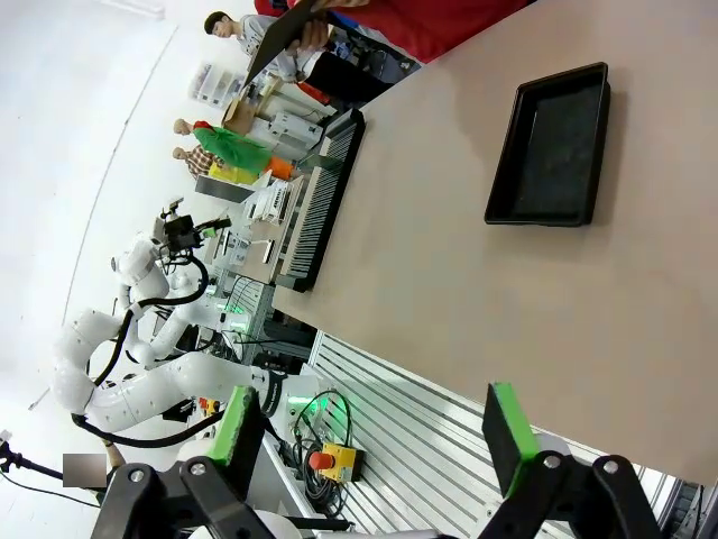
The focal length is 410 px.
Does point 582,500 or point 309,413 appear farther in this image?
point 309,413

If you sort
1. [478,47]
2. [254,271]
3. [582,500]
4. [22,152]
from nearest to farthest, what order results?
[582,500]
[478,47]
[254,271]
[22,152]

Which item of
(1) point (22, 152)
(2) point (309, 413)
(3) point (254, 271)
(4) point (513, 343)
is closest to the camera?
(4) point (513, 343)

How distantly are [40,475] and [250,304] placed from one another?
3.004 m

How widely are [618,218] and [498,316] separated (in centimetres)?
16.7

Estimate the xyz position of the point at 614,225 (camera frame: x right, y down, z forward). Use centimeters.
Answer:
(23.3, -4.9, 31.9)

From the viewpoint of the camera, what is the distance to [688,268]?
242 mm

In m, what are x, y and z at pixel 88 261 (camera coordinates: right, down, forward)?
(-3.626, -0.230, 4.542)

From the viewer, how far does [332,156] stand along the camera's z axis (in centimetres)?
107.4

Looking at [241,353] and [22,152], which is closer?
[241,353]

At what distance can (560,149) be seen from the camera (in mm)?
387

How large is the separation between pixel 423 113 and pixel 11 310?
232.29 inches

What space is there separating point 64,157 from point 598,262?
587.1 cm

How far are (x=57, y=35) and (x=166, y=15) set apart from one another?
1662 mm

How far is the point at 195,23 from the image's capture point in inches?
181.70

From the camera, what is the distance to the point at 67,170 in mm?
4236

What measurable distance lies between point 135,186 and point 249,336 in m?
3.905

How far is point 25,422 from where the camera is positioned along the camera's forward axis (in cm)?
325.3

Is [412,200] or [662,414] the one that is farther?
[412,200]

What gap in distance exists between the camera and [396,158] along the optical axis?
0.768 m

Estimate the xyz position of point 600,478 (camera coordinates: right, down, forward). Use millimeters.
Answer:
(60, 50, 80)

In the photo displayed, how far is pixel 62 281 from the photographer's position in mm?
4386

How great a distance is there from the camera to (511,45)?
20.75 inches
